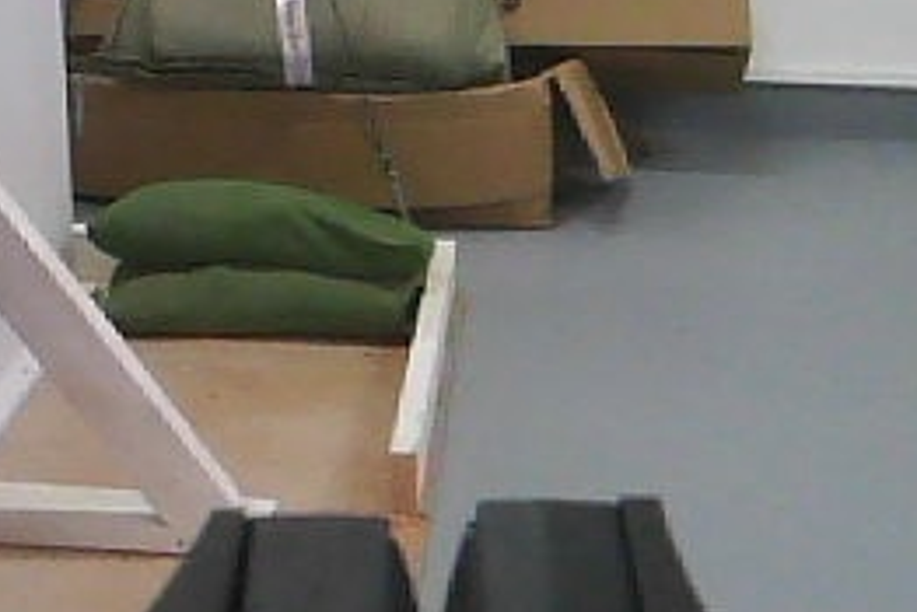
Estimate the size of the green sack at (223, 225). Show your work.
Actual size: about 45.5 cm
Edges: (100, 218), (432, 238)
Apparent size = sqrt((432 - 100)^2 + (238 - 218)^2) = 333 px
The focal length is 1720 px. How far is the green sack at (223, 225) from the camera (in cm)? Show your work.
Depth = focal length * actual size / apparent size = 1720 * 45.5 / 333 = 235.0 cm
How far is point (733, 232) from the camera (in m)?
2.836
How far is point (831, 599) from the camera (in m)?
1.821
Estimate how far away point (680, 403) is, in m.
2.243
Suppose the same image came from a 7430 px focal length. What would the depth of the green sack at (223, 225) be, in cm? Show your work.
Depth = focal length * actual size / apparent size = 7430 * 45.5 / 333 = 1015.2 cm
